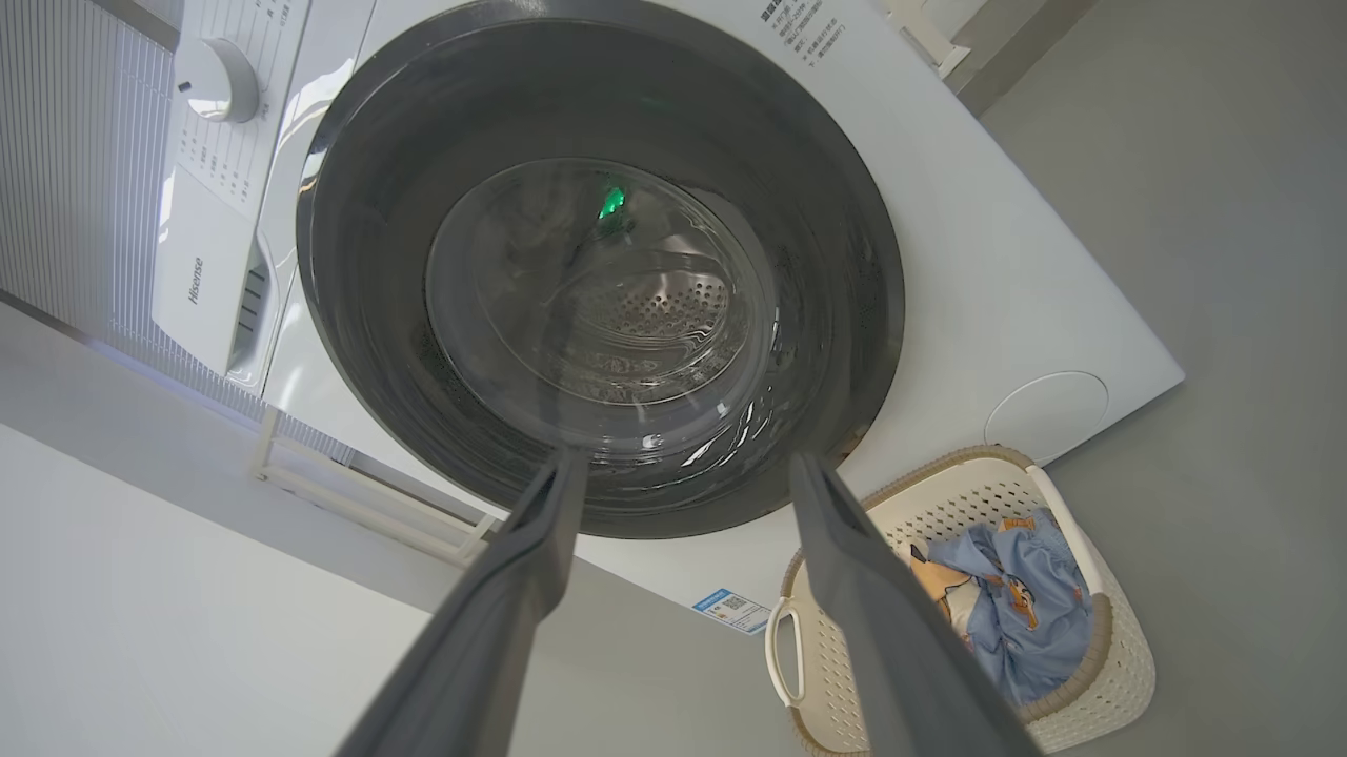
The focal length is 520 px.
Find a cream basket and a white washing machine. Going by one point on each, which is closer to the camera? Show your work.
Cream basket: at (984, 485), depth ≈ 46.7 cm
White washing machine: at (647, 232), depth ≈ 42.4 cm
Depths: 42.4 < 46.7
Answer: white washing machine
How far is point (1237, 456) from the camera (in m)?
0.39
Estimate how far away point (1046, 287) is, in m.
0.39
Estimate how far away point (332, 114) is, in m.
0.33
